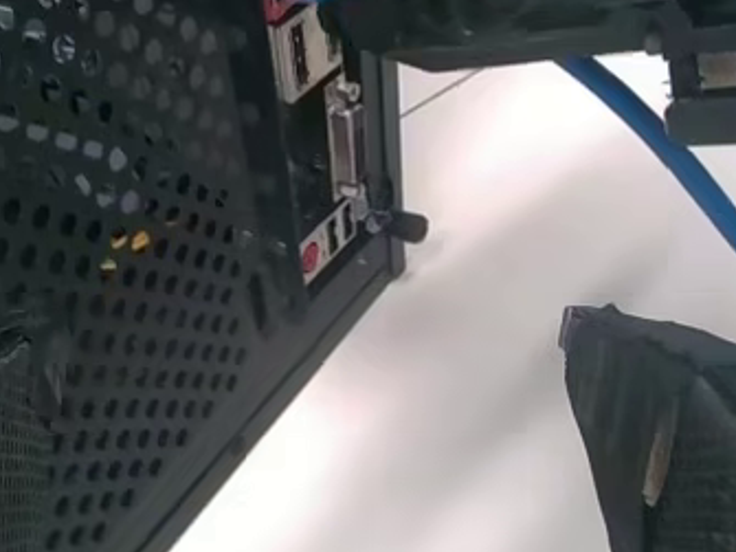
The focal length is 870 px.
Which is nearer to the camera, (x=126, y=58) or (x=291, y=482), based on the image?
(x=126, y=58)

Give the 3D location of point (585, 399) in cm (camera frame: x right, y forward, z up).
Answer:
(2.4, 10.3, -1.4)

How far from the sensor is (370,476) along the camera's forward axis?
0.810ft

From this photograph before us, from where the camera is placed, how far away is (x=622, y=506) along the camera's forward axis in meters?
0.094

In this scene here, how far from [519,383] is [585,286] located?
49 millimetres

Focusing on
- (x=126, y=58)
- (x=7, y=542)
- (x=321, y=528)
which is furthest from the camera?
(x=321, y=528)

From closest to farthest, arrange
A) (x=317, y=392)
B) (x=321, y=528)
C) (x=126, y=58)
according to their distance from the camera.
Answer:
1. (x=126, y=58)
2. (x=321, y=528)
3. (x=317, y=392)

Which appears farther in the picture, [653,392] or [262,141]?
[262,141]

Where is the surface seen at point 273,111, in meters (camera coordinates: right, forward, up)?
(-0.023, 0.208, 0.040)

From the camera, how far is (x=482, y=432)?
25.7cm

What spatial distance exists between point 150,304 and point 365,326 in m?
0.116

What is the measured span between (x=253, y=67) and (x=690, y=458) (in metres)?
0.143

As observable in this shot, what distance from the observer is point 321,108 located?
232mm

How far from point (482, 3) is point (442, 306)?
6.01 inches

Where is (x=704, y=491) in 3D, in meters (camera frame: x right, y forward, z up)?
(0.028, 0.078, -0.018)

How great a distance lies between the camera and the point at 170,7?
16.7 cm

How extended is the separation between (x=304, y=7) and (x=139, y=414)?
0.345 ft

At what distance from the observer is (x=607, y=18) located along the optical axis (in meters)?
0.149

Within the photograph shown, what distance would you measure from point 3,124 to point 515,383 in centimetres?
17.8

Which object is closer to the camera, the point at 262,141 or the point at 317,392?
the point at 262,141

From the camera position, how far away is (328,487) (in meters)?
0.244

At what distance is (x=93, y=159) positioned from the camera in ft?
0.525

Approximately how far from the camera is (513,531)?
0.230 metres
